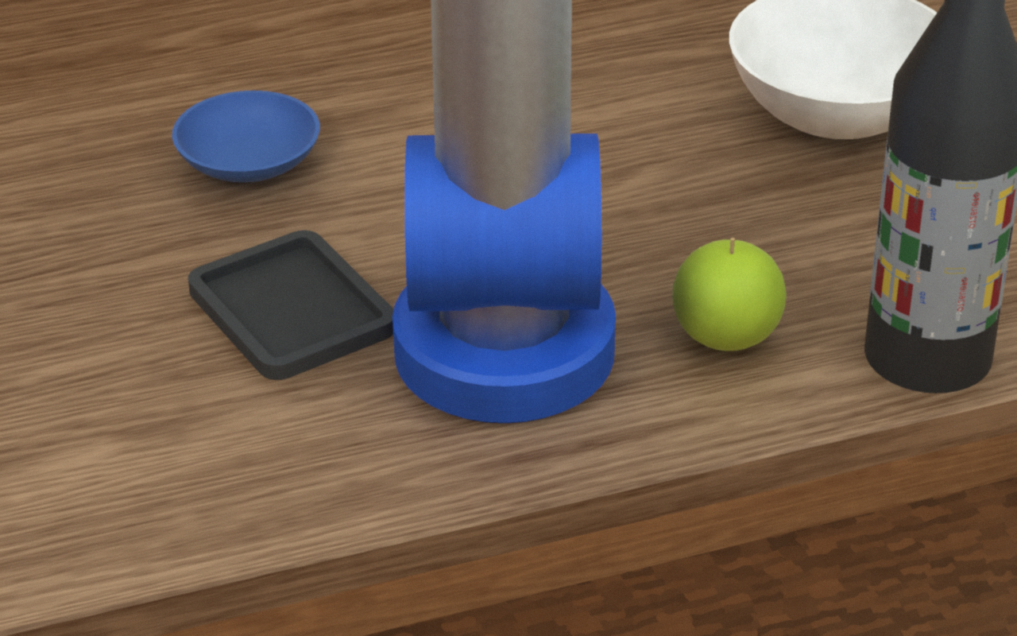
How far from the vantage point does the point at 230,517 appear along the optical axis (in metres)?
1.288

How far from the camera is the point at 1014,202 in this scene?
4.288 feet

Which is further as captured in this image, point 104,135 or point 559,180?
point 104,135

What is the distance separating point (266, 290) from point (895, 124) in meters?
0.406

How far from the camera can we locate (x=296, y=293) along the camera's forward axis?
1.444 m

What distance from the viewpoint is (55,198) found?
5.028 ft

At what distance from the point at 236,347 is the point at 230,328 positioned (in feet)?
0.038

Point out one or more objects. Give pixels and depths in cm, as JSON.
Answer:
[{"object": "bowl", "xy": [826, 60], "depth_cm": 164.1}]

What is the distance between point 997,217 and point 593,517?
28.0cm

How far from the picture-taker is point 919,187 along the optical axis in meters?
1.289

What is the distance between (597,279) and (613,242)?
7.49 inches

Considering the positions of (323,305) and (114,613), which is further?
(323,305)

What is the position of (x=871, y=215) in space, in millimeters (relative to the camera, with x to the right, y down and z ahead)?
(235, -66, 1511)

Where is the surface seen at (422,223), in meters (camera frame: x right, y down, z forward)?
(-0.047, -0.052, 1.289)

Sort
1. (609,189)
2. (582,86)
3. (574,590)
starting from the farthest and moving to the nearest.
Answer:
(574,590) > (582,86) > (609,189)

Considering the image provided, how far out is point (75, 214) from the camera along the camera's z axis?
151.8 cm

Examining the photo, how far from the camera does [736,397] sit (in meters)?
1.367

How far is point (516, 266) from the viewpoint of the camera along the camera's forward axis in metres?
1.297
